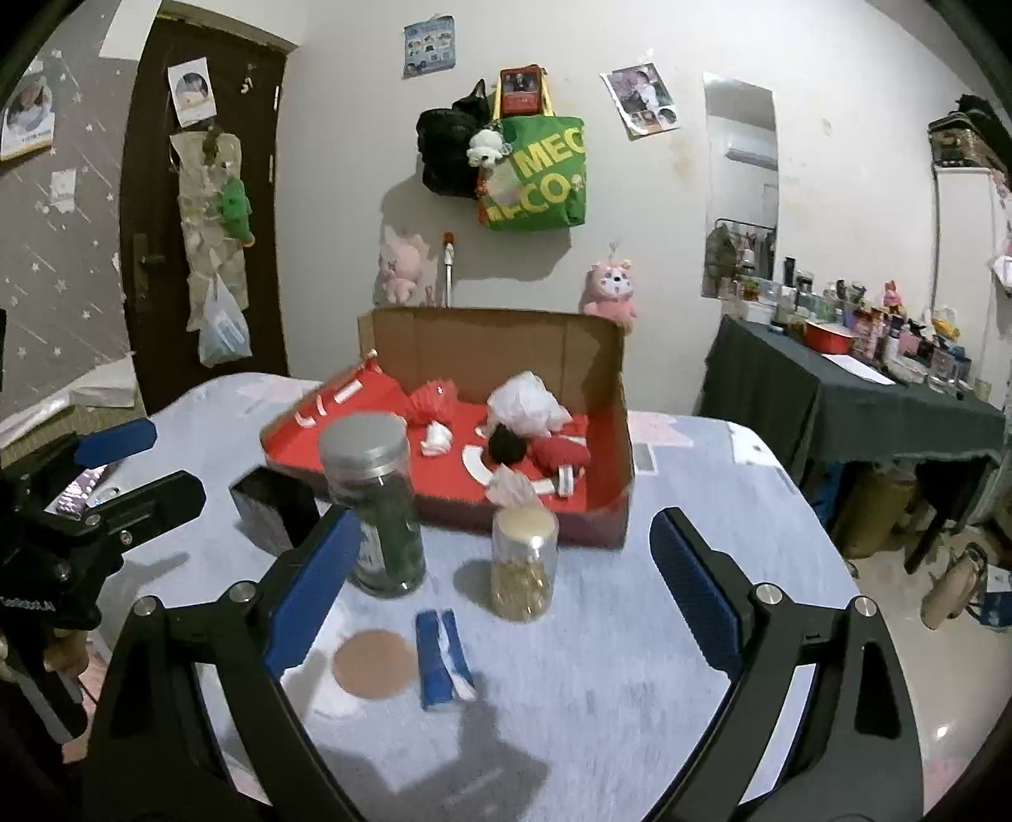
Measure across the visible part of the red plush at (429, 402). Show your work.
True size ≈ 6.4 cm
Endpoints: (407, 402), (456, 403)
Size in pixels = √((456 - 407)² + (403 - 402)²) = 49 px
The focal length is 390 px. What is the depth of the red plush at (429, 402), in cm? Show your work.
Depth = focal length × true size / size in pixels = 390 × 6.4 / 49 = 50.9 cm
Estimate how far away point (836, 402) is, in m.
0.616
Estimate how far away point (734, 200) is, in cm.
105.8
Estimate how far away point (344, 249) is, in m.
1.410
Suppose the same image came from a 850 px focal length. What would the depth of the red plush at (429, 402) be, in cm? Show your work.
Depth = focal length × true size / size in pixels = 850 × 6.4 / 49 = 111.0 cm
